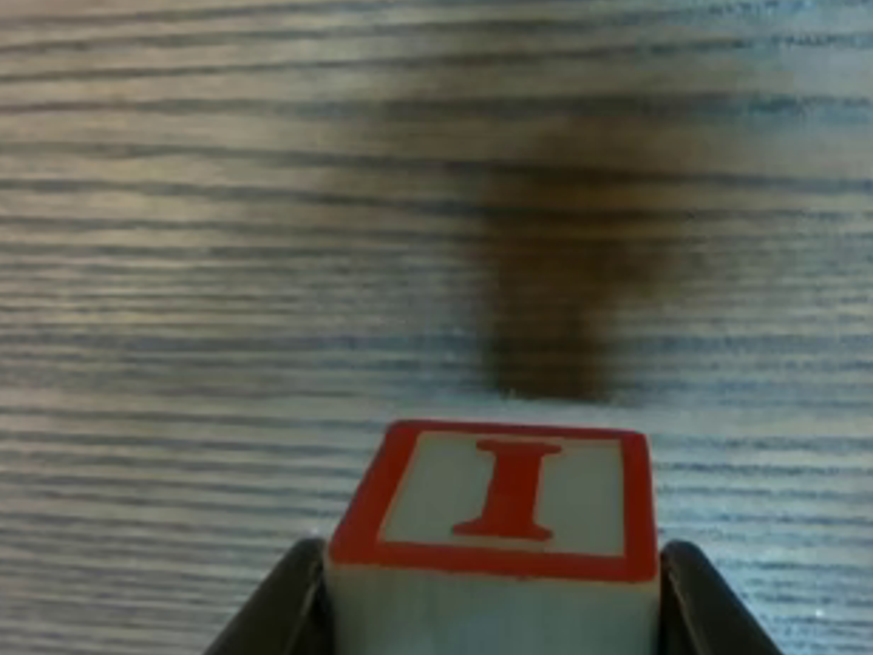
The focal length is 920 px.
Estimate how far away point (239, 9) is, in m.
0.135
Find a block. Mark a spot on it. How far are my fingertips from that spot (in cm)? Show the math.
Where the fingertips would meet: at (488, 598), depth ≈ 9.5 cm
Block: at (494, 537), depth ≈ 8.5 cm
Ahead = object depth − fingertip depth = 8.5 − 9.5 = -1.0 cm
Right of the fingertips ≈ 0.1 cm
Down from the fingertips ≈ -0.9 cm
Total distance = √(ahead² + right² + down²) = √((-1.0)² + 0.1² + (-0.9)²) = 1.3 cm
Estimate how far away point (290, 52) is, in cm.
13.5
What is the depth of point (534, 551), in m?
0.084
